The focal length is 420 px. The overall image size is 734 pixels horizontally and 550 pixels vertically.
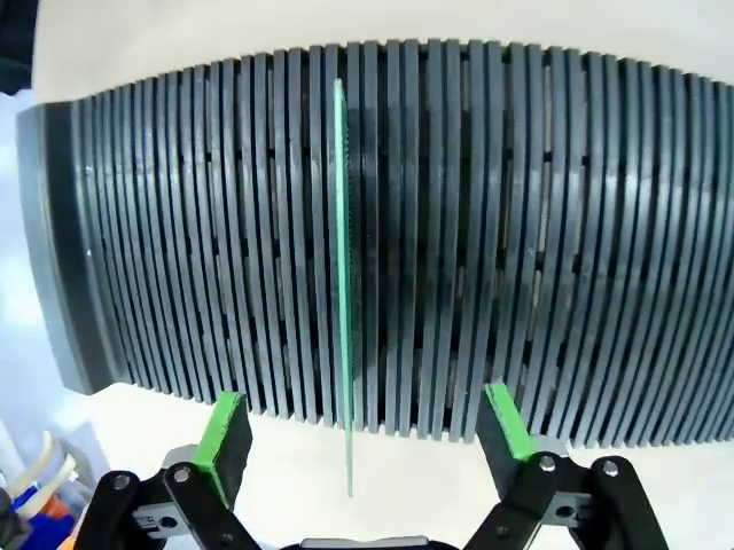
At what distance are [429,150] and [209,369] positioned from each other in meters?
0.16

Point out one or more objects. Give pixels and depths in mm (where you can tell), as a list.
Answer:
- PCB (342, 285)
- rack (596, 229): 149 mm

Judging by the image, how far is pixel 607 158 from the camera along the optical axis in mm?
139

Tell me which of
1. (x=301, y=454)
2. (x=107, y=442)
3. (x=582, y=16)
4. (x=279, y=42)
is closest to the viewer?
(x=582, y=16)

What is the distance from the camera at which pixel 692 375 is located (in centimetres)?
15.3

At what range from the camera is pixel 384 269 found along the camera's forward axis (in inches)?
6.90

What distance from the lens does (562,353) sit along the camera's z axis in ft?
0.56

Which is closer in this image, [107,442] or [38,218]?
[38,218]

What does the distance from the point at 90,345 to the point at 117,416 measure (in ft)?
0.32

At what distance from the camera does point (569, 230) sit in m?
0.15

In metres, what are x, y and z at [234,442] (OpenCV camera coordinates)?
(-0.042, 0.052, 0.122)

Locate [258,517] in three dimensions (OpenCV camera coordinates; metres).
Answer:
(-0.081, 0.178, 0.272)

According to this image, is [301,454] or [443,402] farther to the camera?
[301,454]

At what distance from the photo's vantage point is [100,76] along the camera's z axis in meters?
0.19

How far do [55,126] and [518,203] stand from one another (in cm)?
23.3

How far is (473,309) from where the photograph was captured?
6.61 inches

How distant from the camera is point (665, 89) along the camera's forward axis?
0.400 ft

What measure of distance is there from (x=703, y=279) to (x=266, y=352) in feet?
0.68
